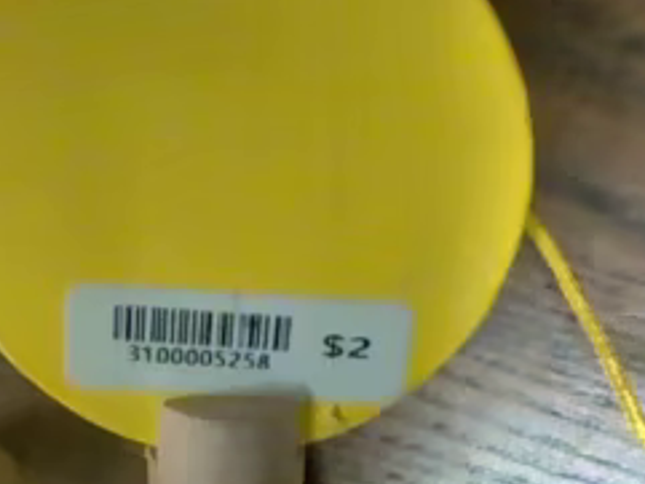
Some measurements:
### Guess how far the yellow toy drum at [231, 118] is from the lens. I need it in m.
0.074

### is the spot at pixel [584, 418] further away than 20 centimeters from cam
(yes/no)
no

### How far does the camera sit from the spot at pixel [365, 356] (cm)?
8.0

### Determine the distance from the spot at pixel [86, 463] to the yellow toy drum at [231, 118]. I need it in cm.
4.5

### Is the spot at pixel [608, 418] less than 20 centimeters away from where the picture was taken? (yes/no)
yes

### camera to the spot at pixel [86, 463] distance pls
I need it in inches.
3.7

